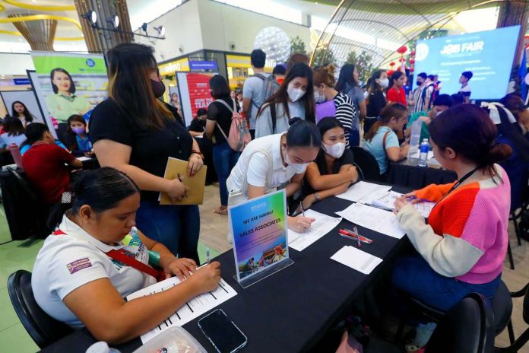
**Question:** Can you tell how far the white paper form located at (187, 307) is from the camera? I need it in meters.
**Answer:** 0.829 meters

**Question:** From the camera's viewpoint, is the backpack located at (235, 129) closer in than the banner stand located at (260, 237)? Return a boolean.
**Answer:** False

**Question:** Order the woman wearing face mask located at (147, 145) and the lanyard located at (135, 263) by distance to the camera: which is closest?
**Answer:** The lanyard

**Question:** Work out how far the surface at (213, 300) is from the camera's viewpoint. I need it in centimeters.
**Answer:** 85.3 centimeters

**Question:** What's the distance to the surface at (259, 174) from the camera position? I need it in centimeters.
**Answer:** 129.3 centimeters

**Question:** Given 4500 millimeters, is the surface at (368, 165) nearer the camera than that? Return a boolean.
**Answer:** True

